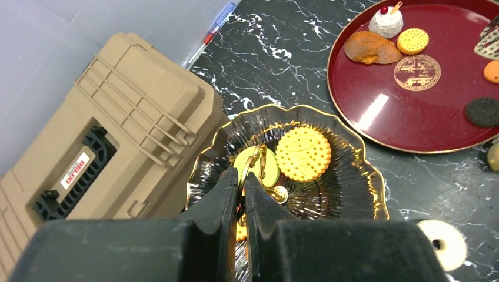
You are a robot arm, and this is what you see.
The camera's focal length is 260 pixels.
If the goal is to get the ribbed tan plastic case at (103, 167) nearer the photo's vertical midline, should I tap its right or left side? left
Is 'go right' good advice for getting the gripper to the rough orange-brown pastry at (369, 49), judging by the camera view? yes
